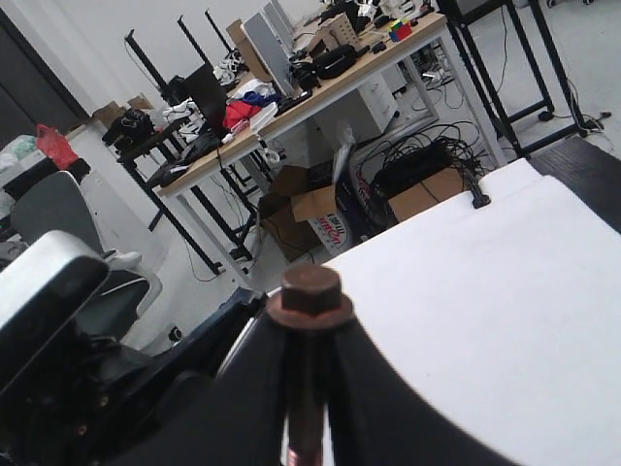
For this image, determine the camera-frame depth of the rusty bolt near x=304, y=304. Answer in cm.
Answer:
about 10.5 cm
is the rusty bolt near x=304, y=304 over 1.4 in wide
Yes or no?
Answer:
no
